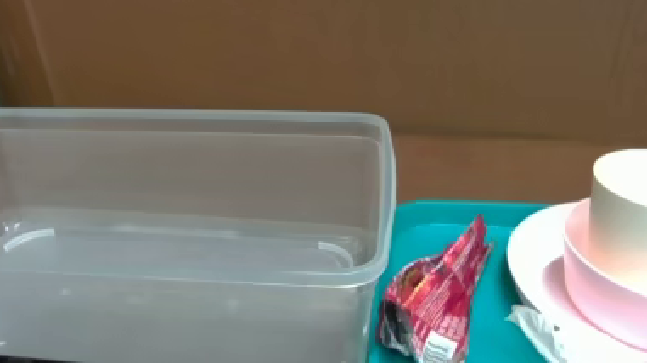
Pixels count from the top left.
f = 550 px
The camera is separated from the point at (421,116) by 61 cm.
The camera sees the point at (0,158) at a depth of 43 cm.
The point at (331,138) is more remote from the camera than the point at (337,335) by 12 cm.
